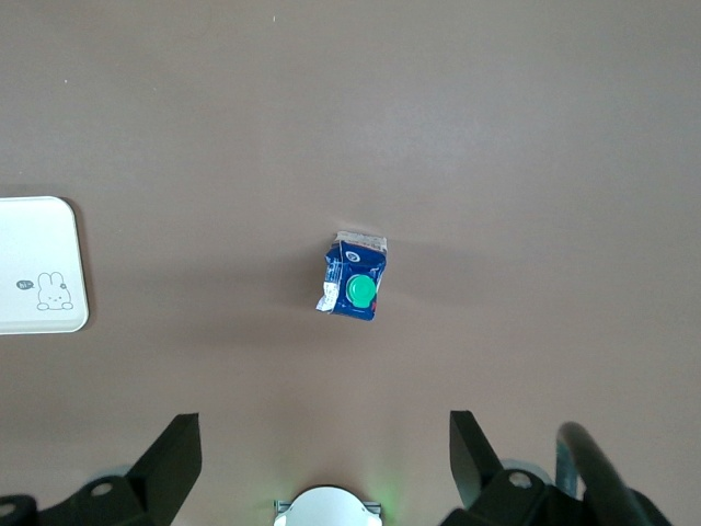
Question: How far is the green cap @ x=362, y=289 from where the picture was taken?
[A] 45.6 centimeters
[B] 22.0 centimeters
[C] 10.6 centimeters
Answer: A

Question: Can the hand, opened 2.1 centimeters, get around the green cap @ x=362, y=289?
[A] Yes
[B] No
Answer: B

